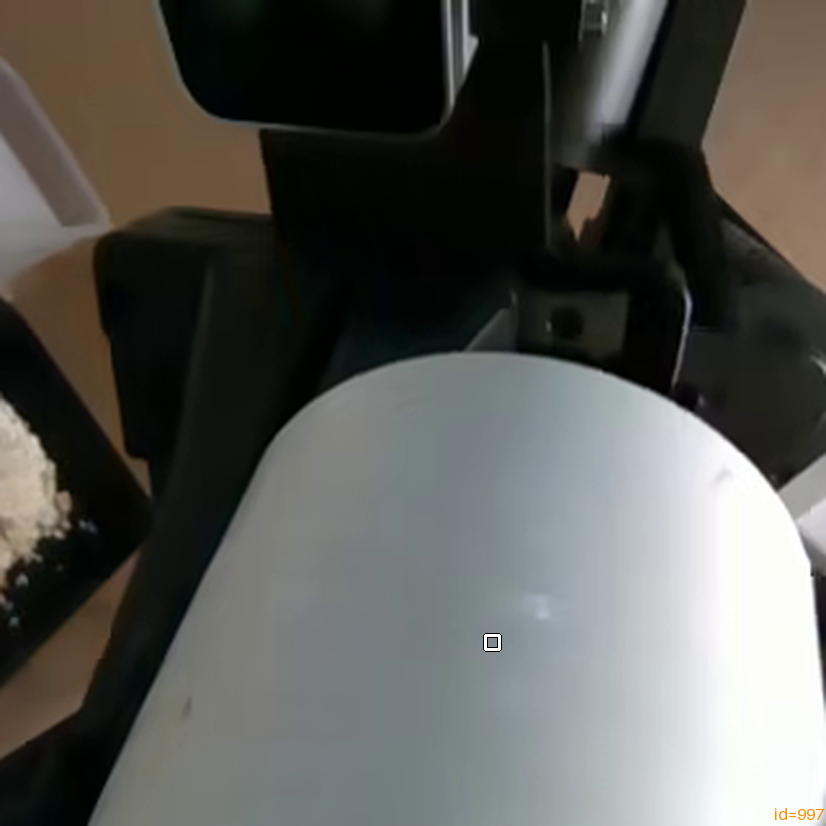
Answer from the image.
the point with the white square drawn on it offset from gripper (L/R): right by 0.5 cm
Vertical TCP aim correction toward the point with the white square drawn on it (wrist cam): up
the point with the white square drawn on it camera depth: 7.0 cm
